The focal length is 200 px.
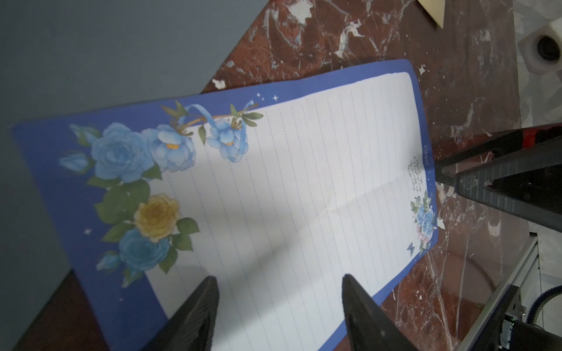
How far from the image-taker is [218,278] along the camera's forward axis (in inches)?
3.94

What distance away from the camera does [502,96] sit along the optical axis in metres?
0.351

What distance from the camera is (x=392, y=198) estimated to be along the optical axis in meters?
0.175

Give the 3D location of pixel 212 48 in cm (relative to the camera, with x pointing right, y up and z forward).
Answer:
(-3.4, 6.0, 10.0)

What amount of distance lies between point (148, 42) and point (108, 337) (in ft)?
0.379

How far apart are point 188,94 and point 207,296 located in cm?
8.7

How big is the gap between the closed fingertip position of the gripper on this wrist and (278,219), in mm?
34

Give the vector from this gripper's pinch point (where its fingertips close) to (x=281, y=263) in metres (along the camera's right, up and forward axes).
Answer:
(0.001, 0.000, 0.023)

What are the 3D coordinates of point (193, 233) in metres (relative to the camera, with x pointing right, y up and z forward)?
(-0.041, -0.027, 0.095)

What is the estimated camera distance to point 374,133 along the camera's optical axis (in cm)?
16.3

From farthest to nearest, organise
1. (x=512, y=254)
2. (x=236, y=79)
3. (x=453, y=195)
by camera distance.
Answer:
(x=512, y=254)
(x=453, y=195)
(x=236, y=79)

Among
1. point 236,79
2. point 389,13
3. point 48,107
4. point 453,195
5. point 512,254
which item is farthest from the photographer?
point 512,254

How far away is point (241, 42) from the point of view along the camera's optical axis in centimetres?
10.8

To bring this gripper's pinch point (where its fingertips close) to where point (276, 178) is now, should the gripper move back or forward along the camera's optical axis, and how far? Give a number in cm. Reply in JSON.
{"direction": "forward", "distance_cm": 2.2}

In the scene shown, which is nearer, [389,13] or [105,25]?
[105,25]

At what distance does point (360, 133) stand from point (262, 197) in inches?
3.72

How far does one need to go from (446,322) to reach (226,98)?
1.046 ft

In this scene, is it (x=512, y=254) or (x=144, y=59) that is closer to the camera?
(x=144, y=59)

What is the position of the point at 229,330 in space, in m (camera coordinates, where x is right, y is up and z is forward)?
(-0.026, -0.076, 0.102)

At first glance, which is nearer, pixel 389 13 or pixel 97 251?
pixel 97 251

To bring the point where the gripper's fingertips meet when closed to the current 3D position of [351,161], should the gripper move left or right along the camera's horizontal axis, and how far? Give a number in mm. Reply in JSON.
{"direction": "right", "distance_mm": 55}

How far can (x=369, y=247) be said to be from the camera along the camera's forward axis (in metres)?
0.159

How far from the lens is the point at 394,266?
0.579 feet

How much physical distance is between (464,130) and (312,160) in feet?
0.875

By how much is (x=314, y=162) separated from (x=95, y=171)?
0.110 meters

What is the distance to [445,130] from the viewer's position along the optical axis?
0.234 metres

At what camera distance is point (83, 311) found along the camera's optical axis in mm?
75
